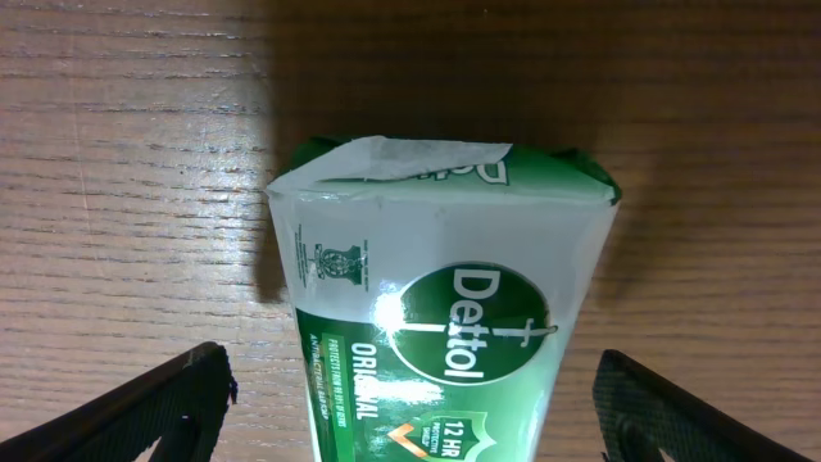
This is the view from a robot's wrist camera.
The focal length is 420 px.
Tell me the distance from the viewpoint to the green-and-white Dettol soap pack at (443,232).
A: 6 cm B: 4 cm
A
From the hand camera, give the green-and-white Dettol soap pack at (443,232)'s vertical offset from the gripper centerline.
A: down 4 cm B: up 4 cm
B
